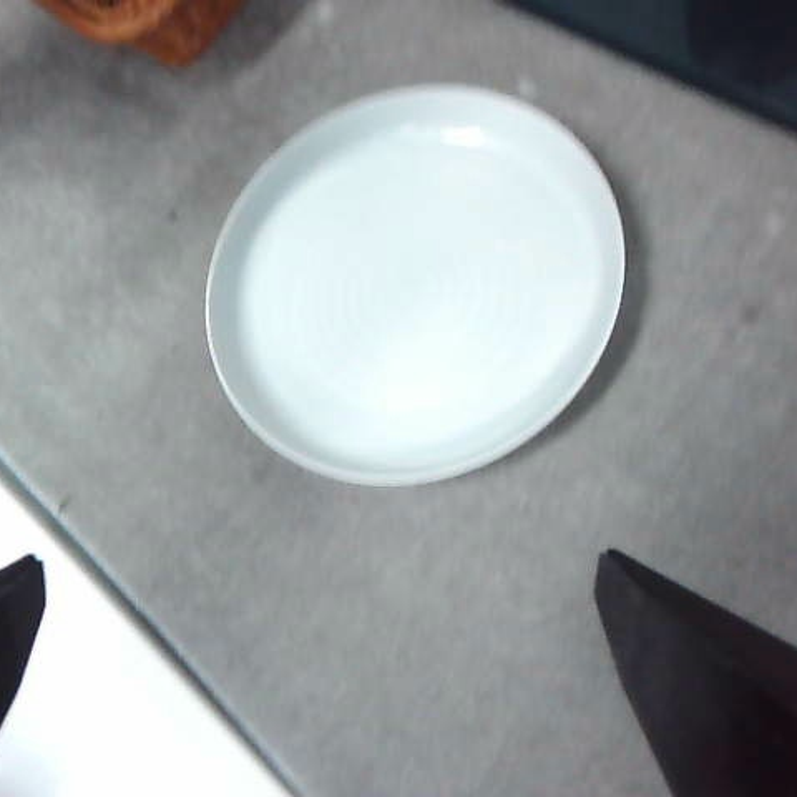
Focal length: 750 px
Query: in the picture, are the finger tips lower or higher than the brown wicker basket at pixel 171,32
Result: Lower
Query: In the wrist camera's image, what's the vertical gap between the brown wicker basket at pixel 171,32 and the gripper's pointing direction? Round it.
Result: Up 11 centimeters
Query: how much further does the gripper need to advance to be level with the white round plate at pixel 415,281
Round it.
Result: 23 centimeters
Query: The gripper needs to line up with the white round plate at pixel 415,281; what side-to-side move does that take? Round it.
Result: Right 4 centimeters
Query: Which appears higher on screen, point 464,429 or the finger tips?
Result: Point 464,429
